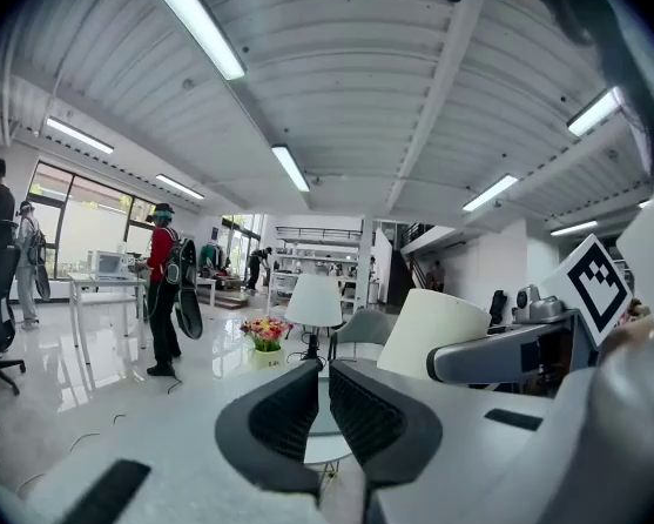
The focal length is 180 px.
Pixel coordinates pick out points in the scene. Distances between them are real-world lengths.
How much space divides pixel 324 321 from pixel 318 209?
13.350 ft

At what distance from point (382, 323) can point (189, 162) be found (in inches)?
156.92

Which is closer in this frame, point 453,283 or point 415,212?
point 415,212

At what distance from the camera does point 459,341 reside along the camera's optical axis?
10.5 centimetres

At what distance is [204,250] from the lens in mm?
4719

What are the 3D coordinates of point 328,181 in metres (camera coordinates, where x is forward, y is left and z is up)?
(3.282, -0.023, 1.549)

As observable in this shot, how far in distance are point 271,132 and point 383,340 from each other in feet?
8.98

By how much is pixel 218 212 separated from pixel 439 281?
7311mm

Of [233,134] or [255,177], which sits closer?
[233,134]

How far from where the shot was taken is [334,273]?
3.91 metres

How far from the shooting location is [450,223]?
155.67 inches

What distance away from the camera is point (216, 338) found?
2.12m

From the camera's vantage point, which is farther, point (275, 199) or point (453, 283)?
point (453, 283)

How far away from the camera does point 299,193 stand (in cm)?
351.5

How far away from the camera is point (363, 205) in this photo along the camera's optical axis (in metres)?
4.22

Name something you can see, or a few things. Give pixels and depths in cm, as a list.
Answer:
- cup [431,333]: 12.0 cm

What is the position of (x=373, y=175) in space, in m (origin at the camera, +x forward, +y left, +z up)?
(2.822, -0.787, 1.467)

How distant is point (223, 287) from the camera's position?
4.78 meters
